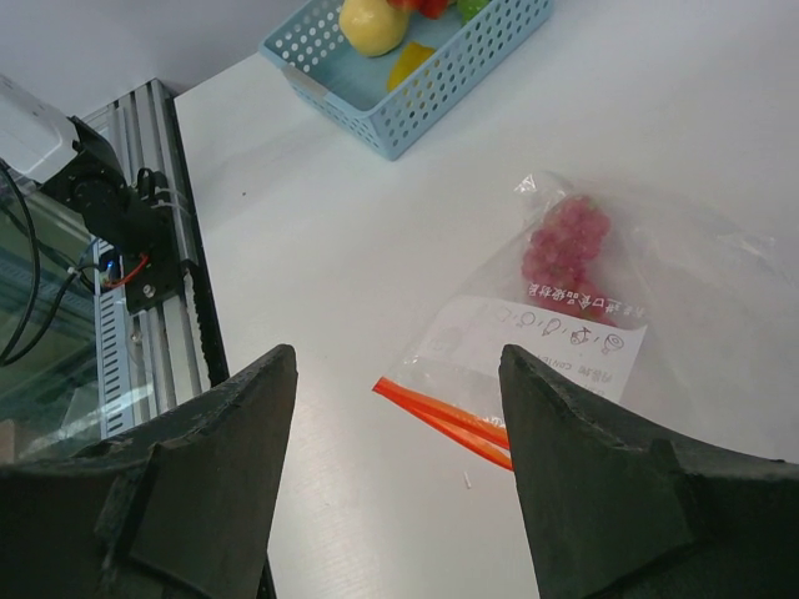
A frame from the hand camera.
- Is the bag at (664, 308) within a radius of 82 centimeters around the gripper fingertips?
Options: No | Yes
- Yes
